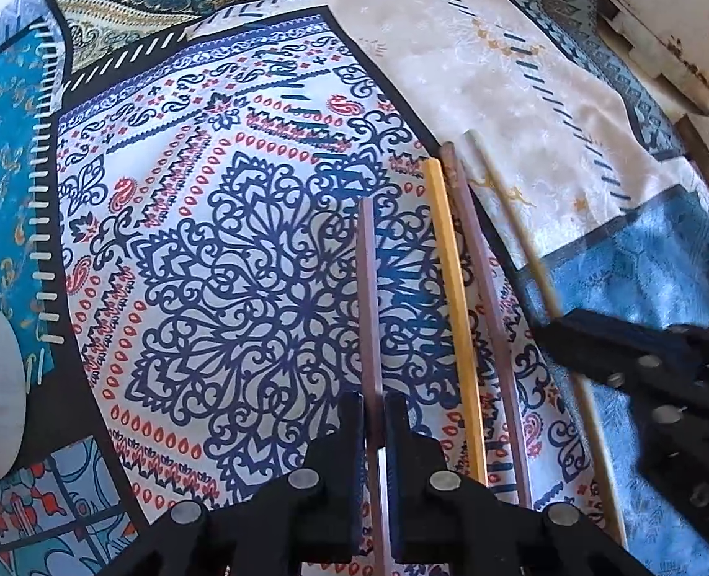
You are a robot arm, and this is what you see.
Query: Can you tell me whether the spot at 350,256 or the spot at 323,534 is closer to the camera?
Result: the spot at 323,534
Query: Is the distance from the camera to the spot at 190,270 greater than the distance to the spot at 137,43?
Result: no
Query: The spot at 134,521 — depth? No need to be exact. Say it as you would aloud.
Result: ten centimetres
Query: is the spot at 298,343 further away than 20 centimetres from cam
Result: no
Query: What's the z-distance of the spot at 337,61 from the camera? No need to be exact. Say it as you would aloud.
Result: eighteen centimetres
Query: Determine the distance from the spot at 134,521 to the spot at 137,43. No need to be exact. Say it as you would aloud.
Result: twenty-five centimetres
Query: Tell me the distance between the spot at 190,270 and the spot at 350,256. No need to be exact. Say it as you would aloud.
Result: six centimetres
